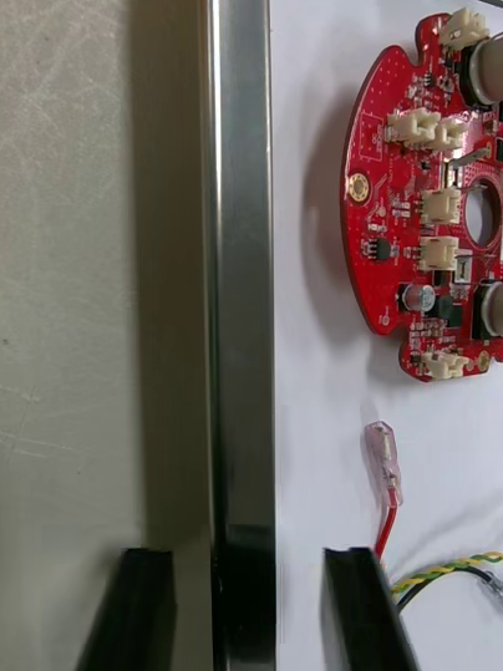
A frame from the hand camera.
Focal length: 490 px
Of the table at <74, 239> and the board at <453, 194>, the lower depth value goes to the table.
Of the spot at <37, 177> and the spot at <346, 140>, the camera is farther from the spot at <346, 140>.
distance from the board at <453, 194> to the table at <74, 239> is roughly 9.2 centimetres
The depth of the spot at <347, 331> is 12.9 centimetres.
